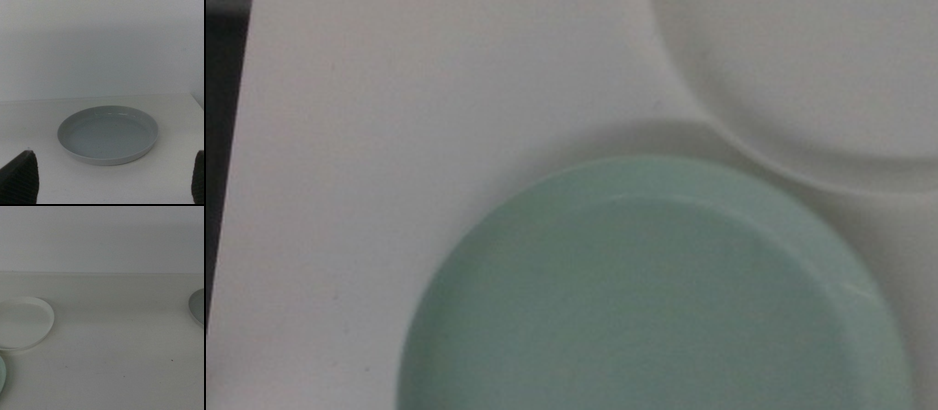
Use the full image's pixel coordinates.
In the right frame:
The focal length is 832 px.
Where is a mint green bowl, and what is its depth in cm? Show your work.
Location: (655, 389)
Edge pixels: (398, 389), (911, 389)
Size in pixels = 911 - 398 = 513 px
Actual size ≈ 18.6 cm
Distance = focal length × actual size / size in pixels = 832 × 18.6 / 513 = 30.2 cm
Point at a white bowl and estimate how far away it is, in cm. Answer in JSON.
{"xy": [901, 61], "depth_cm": 32.6}
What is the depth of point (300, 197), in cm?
32.8
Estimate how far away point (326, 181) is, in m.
0.33
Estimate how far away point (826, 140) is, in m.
0.33
